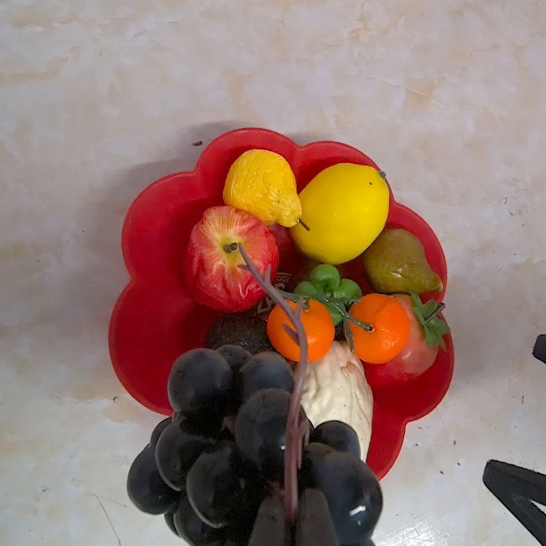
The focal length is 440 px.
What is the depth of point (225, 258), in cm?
29.3
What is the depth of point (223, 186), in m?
0.342
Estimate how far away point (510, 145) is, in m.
0.481
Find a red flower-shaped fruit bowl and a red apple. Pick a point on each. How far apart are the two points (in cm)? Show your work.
Red flower-shaped fruit bowl: pixel (159, 325), depth ≈ 30.3 cm
Red apple: pixel (221, 281), depth ≈ 29.3 cm
Gap in the image plane ≈ 5.2 cm
Depth gap = 30.3 - 29.3 = 1.0 cm
Straight-line distance = √(gap in the image plane² + depth gap²) = √(5.2² + 1.0²) = 5.3 cm
